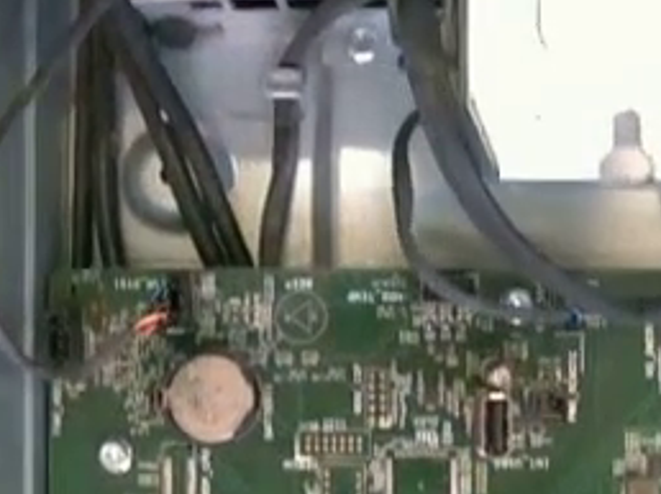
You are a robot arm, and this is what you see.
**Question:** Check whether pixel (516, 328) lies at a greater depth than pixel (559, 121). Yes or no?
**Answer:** yes

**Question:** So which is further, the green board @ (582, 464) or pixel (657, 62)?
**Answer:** the green board @ (582, 464)

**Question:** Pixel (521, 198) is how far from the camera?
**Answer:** 25.1 centimeters

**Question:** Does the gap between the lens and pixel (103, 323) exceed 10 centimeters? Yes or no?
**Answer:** yes

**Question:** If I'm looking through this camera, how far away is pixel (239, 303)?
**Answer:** 24.0 centimeters

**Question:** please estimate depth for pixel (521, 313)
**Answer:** 23.3 centimeters

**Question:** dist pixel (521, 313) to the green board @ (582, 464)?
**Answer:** 3.8 centimeters

